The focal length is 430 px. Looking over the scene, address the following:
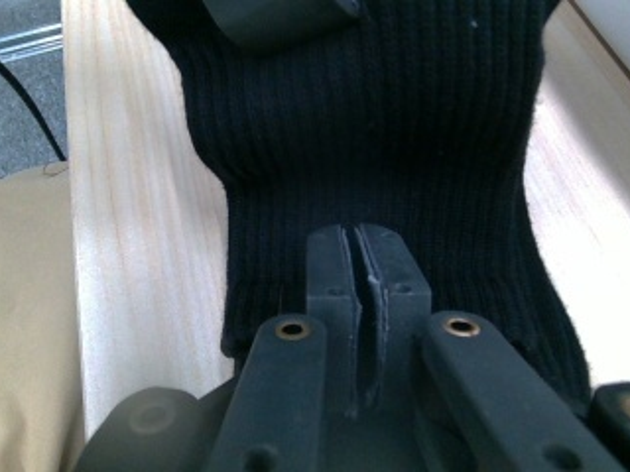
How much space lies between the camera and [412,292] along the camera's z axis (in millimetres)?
64

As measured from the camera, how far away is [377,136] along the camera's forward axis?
0.086 m

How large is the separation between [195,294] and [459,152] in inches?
3.22

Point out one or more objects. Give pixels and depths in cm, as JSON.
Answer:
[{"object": "sock", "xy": [369, 118], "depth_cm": 8.8}]

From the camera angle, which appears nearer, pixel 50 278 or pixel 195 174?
pixel 195 174

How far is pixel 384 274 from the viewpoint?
0.069 m

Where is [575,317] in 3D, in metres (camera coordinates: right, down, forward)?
(0.072, 0.023, 0.118)

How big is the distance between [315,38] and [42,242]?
20.2 cm

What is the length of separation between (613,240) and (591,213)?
10 millimetres

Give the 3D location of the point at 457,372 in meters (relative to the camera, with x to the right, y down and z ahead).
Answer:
(0.017, 0.016, 0.050)

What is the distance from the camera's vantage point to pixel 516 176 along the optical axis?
0.092m

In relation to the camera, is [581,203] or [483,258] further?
[581,203]

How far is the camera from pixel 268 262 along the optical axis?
0.328 feet

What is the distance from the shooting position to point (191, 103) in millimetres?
91

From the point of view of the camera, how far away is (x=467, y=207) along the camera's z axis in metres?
0.093

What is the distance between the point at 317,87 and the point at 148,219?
0.251ft

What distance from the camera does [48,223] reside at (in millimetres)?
223

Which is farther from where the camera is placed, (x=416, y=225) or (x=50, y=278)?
(x=50, y=278)
